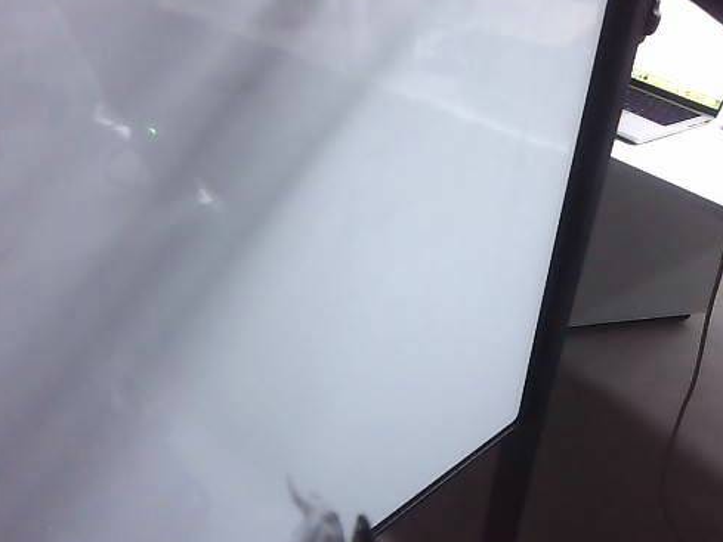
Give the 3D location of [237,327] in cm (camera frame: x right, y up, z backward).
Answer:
(-7.0, -3.2, -38.5)

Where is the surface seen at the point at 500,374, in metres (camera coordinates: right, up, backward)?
(0.135, -0.101, -0.645)

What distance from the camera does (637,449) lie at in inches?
60.91

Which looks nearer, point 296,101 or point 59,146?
point 59,146

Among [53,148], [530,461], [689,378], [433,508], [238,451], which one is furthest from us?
[689,378]

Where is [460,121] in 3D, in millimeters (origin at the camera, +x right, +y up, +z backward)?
(64, 97, -431)

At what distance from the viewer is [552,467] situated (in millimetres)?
1503

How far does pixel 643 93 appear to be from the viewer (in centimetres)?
133.6

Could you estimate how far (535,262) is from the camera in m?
0.590

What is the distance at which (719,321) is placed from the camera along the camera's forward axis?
6.388ft

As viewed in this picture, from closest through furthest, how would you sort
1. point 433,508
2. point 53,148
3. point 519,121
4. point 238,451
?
point 53,148 → point 238,451 → point 519,121 → point 433,508

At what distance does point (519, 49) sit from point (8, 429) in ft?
1.195

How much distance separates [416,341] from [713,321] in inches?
68.96

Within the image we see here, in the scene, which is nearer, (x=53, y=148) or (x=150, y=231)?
(x=53, y=148)

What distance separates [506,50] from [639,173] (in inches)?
29.49

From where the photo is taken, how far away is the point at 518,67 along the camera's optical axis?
1.467 ft

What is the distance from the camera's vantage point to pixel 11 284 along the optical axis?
0.955 ft

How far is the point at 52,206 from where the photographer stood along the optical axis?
0.287 meters

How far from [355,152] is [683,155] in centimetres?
93.5

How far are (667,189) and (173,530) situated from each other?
91.6cm

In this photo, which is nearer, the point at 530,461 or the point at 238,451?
the point at 238,451

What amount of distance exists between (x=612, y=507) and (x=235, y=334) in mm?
1286

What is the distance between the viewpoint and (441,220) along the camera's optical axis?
467mm
